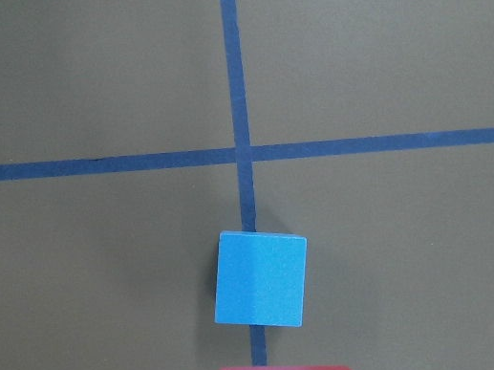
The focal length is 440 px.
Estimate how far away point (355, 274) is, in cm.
29.5
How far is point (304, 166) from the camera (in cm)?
29.2
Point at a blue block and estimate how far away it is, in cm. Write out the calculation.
Pixel: (262, 265)
Opposite edges: (258, 324), (263, 233)
Span in pixels = √((263 − 258)² + (324 − 233)²) = 91 px
Actual span ≈ 5.0 cm
Distance = focal length × actual span / span in pixels = 440 × 5.0 / 91 = 24.2 cm
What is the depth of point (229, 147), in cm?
28.9
